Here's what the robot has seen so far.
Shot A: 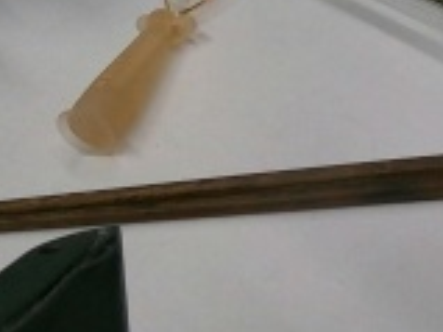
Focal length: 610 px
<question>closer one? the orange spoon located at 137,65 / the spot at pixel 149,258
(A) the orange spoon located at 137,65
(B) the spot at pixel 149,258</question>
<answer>B</answer>
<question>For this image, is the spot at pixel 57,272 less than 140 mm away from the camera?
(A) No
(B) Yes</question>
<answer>B</answer>
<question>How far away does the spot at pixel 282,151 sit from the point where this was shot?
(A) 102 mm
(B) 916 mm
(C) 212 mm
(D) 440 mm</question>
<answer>C</answer>
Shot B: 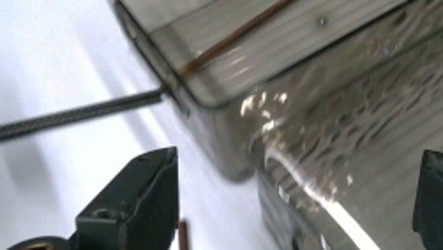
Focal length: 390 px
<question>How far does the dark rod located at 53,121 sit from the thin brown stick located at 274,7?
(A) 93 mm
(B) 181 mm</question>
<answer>B</answer>
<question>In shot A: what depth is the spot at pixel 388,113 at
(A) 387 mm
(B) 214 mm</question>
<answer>B</answer>
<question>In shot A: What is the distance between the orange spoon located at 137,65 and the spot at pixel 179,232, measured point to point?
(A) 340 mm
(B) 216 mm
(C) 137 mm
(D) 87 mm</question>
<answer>D</answer>
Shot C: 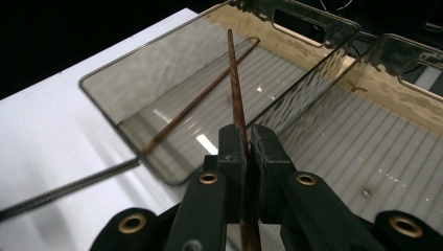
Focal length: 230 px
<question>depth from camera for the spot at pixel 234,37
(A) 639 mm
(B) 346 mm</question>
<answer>B</answer>
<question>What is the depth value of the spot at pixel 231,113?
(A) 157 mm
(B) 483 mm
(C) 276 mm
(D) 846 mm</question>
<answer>C</answer>
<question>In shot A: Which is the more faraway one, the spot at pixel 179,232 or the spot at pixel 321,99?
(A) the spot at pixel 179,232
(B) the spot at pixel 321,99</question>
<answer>B</answer>
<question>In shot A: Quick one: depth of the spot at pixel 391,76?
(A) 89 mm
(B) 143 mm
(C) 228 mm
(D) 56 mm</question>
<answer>C</answer>
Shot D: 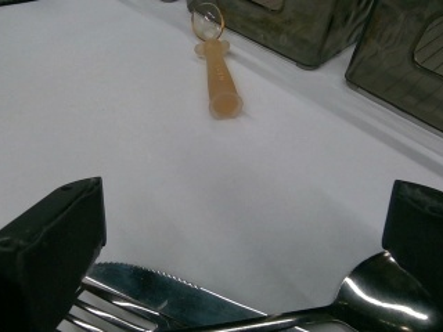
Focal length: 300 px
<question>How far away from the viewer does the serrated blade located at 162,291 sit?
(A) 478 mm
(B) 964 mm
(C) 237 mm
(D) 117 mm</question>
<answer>D</answer>
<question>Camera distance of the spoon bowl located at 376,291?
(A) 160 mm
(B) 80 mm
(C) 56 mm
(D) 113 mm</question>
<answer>D</answer>
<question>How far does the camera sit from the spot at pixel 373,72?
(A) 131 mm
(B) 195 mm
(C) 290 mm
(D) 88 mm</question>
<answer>B</answer>
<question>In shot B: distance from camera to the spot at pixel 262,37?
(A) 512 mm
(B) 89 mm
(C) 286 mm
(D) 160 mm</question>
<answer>C</answer>
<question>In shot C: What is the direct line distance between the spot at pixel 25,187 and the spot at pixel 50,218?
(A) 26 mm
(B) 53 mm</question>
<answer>B</answer>
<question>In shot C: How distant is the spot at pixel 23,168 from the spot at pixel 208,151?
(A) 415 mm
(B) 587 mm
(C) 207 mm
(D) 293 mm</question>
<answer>C</answer>
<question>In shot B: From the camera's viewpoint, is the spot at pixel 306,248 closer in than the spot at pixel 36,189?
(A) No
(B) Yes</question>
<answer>B</answer>
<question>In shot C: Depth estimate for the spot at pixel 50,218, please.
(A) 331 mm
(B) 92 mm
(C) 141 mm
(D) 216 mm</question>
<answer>D</answer>
